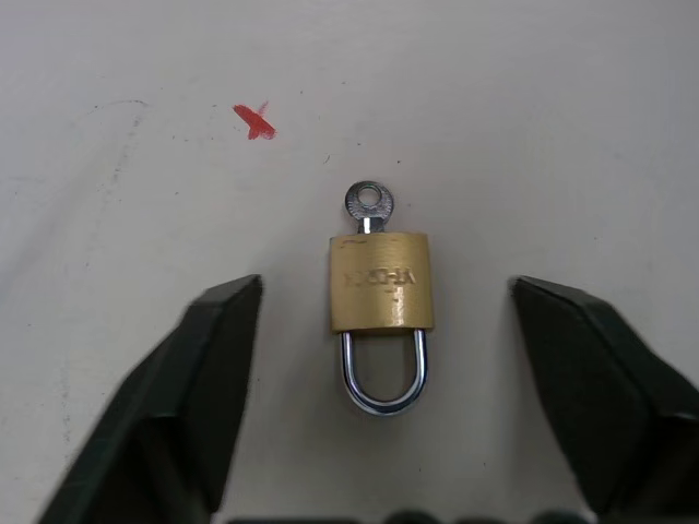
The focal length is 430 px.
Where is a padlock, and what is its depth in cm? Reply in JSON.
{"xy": [379, 268], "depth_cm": 9.9}
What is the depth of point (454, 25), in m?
0.130
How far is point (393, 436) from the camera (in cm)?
9.4
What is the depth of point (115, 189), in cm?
12.0
